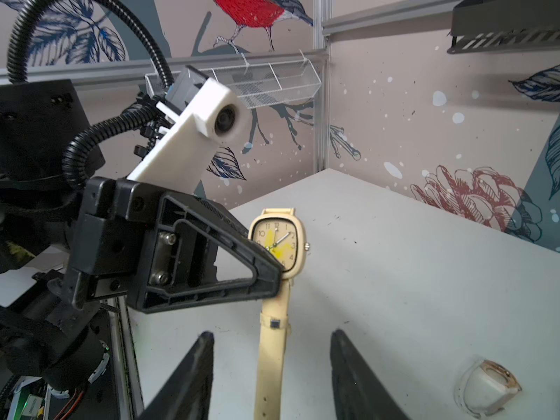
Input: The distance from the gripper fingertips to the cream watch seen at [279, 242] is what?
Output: ~49 mm
